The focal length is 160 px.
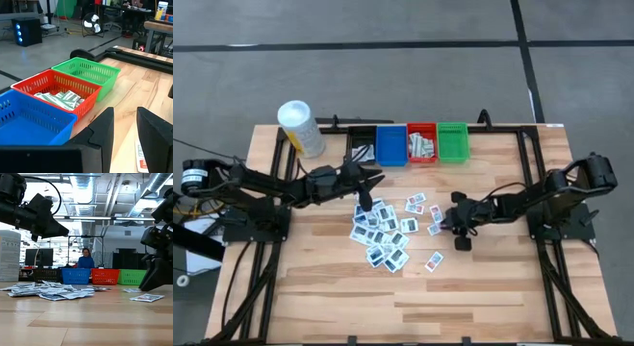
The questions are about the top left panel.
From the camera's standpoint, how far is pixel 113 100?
1.293 feet

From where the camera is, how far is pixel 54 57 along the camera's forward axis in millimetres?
3000

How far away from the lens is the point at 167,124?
0.072m

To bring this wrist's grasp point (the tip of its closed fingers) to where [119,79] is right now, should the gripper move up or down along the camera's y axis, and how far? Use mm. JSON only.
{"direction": "up", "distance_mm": 44}

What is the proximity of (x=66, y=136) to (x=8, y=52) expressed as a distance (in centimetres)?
328.9

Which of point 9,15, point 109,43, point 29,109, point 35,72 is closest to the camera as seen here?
point 29,109

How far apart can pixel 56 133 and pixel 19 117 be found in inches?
3.56

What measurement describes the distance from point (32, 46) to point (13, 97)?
3459mm

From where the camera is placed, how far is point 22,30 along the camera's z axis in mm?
3309

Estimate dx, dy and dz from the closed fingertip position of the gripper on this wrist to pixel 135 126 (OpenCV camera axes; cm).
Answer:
(7.5, 6.4, 20.8)

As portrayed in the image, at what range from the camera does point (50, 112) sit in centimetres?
28.8

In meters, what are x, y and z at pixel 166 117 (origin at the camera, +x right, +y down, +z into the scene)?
(0.185, 0.073, 0.335)

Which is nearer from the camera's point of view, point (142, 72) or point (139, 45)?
point (142, 72)

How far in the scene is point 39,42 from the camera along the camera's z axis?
3730mm

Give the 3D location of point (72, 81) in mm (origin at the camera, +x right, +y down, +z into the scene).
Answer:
(-31, -12, 384)

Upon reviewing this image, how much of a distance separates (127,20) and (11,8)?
8.793 ft

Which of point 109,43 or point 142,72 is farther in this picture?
point 109,43

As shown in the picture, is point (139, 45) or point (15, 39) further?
point (15, 39)

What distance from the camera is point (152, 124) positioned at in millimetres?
73

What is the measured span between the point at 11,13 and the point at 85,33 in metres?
1.833

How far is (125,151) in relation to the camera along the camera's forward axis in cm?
26.3

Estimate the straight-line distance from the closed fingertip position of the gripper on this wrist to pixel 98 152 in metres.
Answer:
0.062

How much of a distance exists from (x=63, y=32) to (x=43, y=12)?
2.663ft

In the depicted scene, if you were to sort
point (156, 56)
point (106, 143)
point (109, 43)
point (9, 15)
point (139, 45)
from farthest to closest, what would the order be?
point (109, 43) > point (9, 15) > point (139, 45) > point (156, 56) > point (106, 143)

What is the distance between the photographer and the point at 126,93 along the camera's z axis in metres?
0.426

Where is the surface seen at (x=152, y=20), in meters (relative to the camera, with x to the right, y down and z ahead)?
(0.762, -0.761, 1.688)

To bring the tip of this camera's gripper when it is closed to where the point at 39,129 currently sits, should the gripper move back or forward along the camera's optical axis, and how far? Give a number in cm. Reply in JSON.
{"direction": "forward", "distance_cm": 20.2}
